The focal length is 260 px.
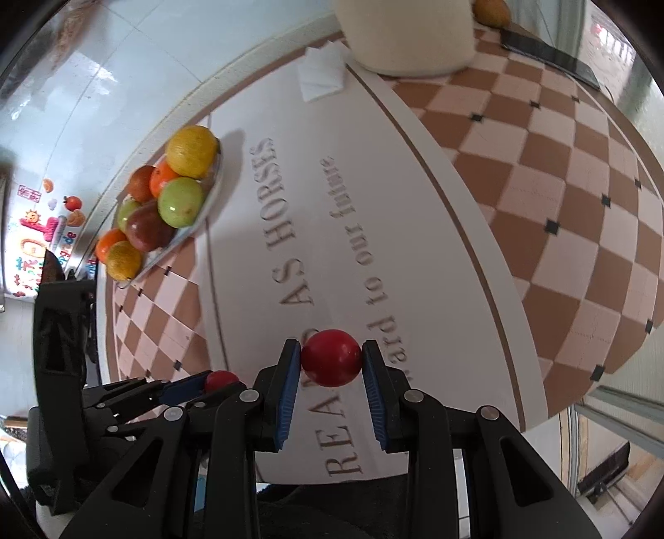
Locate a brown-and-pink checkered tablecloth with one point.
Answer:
(560,186)

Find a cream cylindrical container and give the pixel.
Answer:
(407, 32)

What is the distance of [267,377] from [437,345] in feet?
0.372

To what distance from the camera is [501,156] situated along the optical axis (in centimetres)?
15.6

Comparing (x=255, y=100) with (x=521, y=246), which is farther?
(x=255, y=100)

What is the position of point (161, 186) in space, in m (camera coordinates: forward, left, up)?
(0.244, 0.204, 0.115)

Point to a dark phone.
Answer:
[547,57]

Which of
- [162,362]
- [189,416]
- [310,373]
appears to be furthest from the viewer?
[162,362]

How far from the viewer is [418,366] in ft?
0.515

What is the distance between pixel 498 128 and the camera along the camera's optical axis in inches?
6.29

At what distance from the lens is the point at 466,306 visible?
153 millimetres

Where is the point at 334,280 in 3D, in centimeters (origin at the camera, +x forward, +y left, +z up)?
(19.1, -0.3, 0.1)

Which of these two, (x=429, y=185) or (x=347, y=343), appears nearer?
(x=347, y=343)

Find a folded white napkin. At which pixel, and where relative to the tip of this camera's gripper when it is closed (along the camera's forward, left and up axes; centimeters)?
(321,76), offset (9.6, 1.1, 27.3)

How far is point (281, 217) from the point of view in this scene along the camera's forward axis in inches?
8.68

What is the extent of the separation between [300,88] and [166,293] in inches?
12.11

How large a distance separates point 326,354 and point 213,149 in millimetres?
245

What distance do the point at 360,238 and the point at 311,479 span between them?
0.657 ft

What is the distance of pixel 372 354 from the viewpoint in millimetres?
103

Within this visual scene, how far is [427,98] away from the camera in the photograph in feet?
0.624

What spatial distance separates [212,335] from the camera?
8.94 inches
